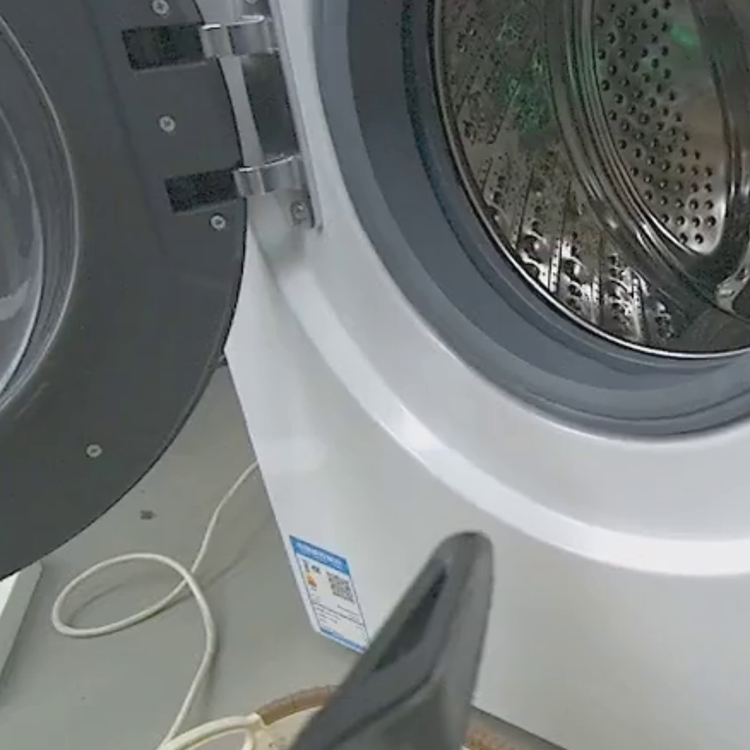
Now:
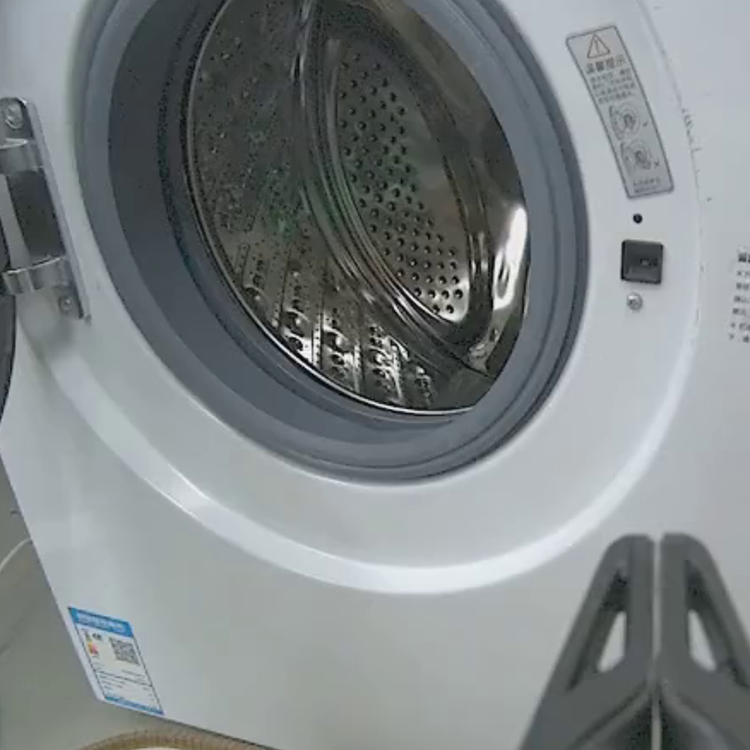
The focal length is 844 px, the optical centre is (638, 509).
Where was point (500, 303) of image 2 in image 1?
out of view
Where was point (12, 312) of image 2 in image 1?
[242, 216]
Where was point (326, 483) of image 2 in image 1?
[560, 432]
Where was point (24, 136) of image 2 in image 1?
[261, 11]
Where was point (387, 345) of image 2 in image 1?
[628, 277]
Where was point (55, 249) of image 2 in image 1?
[289, 146]
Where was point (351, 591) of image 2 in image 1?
[578, 558]
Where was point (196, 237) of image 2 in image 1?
[438, 137]
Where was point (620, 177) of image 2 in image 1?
out of view
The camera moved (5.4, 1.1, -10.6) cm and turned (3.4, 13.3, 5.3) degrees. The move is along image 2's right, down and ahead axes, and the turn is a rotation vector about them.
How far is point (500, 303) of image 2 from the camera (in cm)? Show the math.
Same point in image 1: out of view, so can't triangulate
Estimated depth ≈ 87.3 cm
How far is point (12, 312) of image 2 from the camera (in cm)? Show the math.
Same point in image 1: (242, 216)
Lens distortion: too large to triangulate
Estimated depth ≈ 54.2 cm
